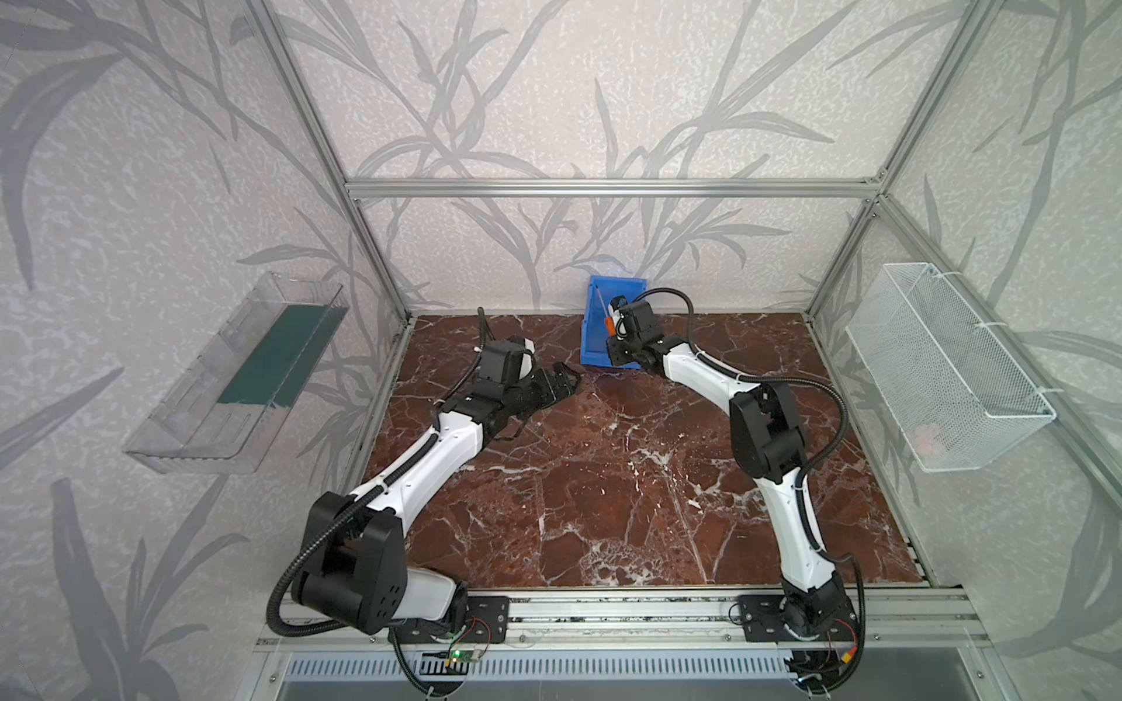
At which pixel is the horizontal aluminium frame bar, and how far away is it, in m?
(354, 188), 0.955 m
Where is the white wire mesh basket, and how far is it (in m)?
(971, 413), 0.623 m
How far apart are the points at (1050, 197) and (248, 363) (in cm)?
127.1
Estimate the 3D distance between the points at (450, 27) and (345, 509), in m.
0.797
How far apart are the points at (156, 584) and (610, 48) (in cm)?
107.5
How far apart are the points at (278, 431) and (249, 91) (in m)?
0.574
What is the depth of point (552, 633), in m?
0.745
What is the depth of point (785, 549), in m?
0.657
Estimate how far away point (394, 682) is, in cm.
71.2
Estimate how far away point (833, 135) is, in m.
0.900
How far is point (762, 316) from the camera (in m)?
1.236
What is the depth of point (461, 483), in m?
0.923
